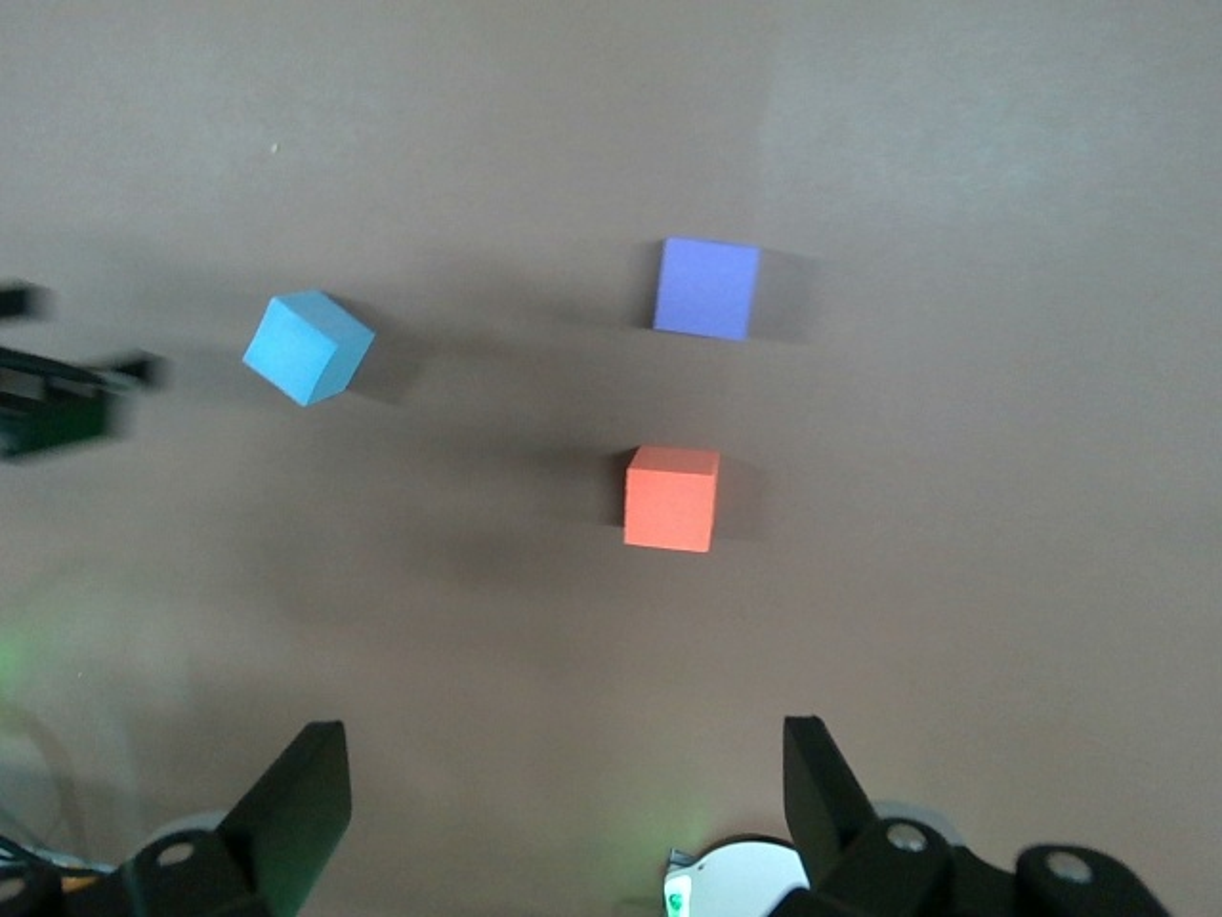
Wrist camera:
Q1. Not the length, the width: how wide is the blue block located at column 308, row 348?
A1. Roughly 3.2 inches.

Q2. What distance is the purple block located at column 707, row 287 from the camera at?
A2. Its depth is about 19.2 inches.

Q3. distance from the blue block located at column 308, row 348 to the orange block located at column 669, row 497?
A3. Roughly 11.3 inches in a straight line.

